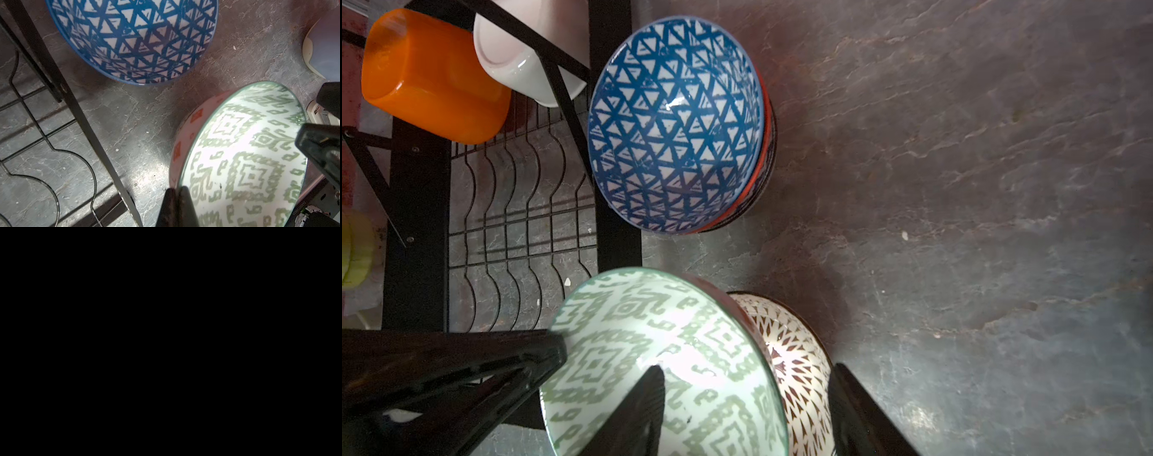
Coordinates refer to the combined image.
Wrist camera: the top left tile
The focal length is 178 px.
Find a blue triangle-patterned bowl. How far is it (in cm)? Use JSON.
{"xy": [128, 11], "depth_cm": 15.9}
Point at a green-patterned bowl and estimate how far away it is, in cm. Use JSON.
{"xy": [243, 166], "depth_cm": 16.5}
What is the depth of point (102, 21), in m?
0.147
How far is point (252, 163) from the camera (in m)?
0.164
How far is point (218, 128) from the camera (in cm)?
15.4
